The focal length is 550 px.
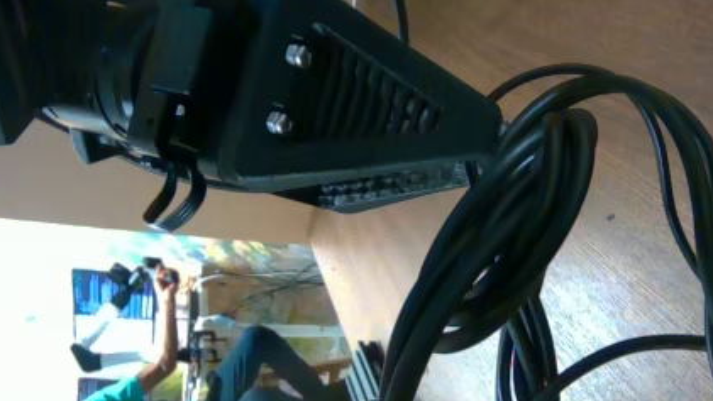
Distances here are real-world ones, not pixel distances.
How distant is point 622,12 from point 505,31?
0.125 metres

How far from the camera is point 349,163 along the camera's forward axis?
16.3 cm

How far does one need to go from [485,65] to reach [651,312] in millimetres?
260

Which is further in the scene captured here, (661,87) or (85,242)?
(85,242)

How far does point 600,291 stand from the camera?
0.312 metres

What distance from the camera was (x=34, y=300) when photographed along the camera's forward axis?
8.036 ft

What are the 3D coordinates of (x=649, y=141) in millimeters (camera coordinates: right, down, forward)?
(161, -33, 294)

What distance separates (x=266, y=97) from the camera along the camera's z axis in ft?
0.542

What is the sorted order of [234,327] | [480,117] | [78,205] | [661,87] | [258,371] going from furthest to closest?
[234,327] > [258,371] > [78,205] > [661,87] > [480,117]

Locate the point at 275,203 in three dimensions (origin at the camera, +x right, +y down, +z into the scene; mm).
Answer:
(-132, 7, 916)

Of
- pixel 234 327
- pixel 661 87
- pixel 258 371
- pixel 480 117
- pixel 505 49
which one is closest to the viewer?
pixel 480 117

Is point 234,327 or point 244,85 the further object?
point 234,327

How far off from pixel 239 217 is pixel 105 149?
26.44 inches

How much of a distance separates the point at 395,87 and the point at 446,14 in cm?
42.1

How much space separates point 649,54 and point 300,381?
1713 millimetres

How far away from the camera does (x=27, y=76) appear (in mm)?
219

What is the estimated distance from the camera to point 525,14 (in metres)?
0.419

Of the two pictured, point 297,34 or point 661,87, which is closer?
point 297,34

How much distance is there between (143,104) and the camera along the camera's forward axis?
169mm

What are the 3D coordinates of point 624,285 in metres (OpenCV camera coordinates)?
(0.150, 0.047, 0.296)

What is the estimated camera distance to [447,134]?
0.157m

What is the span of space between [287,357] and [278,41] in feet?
5.829

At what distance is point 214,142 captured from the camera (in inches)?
6.73
